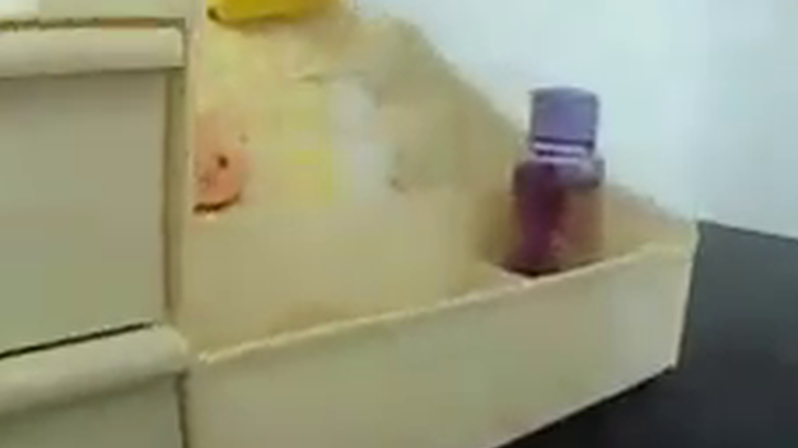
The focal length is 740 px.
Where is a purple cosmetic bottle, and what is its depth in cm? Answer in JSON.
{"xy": [558, 176], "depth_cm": 27.3}
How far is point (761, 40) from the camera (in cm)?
63.0
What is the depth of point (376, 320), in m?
0.179
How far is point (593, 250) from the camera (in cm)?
29.2
